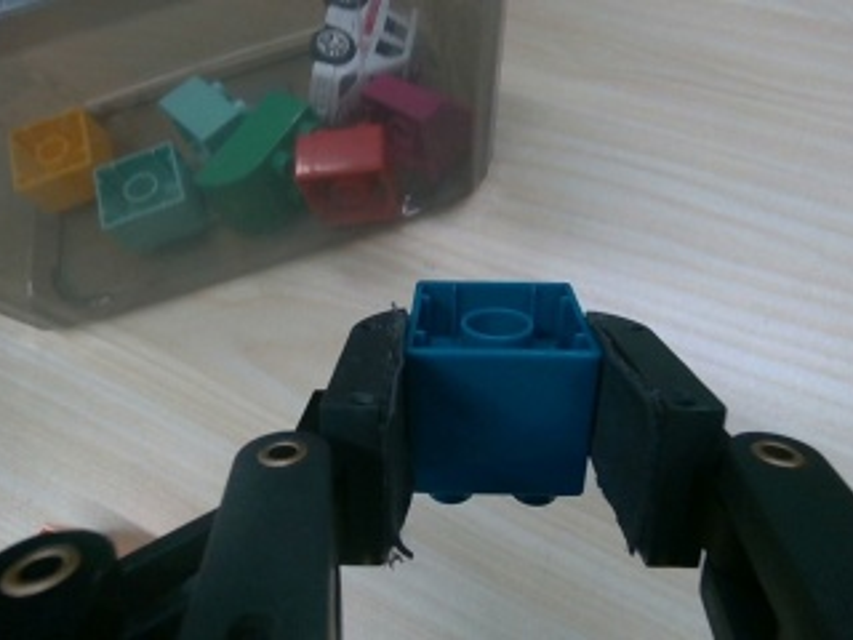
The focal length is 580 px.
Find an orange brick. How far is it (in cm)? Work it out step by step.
Location: (51, 156)
Edges: (14, 178), (110, 146)
Size in pixels = √((110 − 14)² + (178 − 146)²) = 101 px
Physical size ≈ 2.6 cm
Distance = focal length × physical size ÷ size in pixels = 580 × 2.6 ÷ 101 = 14.9 cm
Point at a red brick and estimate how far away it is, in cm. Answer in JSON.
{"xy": [342, 169], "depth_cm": 18.9}
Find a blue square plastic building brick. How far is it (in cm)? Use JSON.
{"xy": [497, 393], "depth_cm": 8.6}
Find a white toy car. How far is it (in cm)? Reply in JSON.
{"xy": [358, 41], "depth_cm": 14.7}
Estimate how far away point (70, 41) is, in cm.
11.8
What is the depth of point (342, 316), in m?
0.217
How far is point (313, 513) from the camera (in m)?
0.059
